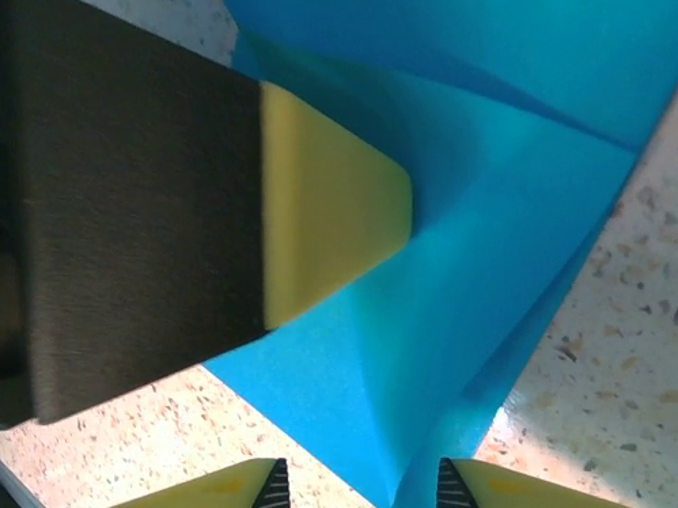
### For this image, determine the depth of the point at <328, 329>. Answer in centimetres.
12.8 cm

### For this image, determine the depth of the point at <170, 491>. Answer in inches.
2.9 in

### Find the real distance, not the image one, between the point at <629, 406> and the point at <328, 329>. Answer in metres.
0.067 m

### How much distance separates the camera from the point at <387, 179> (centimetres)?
9.6 cm

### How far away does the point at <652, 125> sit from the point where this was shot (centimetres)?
8.2 cm

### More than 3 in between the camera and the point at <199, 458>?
Yes

